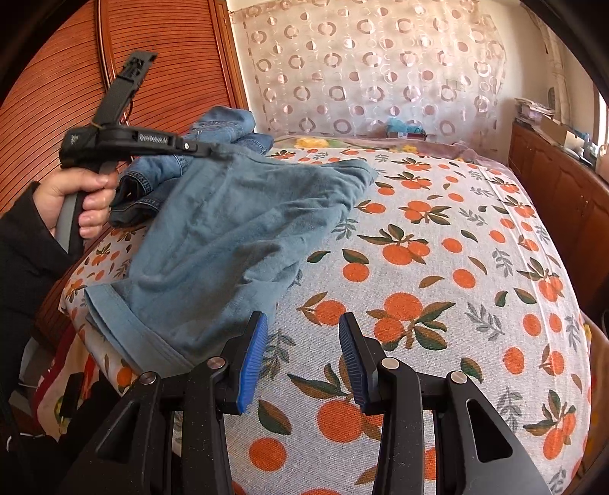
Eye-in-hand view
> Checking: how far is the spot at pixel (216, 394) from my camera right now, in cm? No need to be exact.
7
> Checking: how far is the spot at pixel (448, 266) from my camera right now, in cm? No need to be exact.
17
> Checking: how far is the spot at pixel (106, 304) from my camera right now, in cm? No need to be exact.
15
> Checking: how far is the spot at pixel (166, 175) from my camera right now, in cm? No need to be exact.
28
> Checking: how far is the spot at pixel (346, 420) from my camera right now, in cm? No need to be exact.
11
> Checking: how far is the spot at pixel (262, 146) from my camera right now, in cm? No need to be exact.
39
